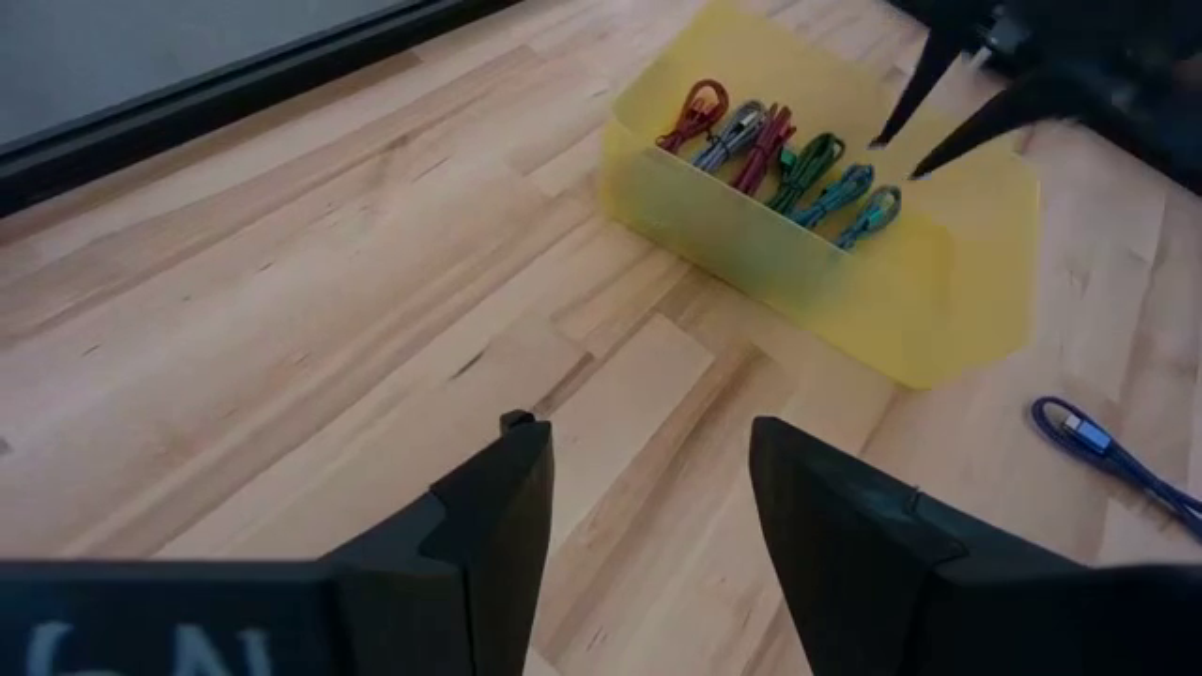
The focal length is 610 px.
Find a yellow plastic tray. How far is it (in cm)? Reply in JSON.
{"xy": [921, 331], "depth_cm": 32.3}
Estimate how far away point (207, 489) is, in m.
0.248
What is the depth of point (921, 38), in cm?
63.3
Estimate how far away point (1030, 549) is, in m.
0.063
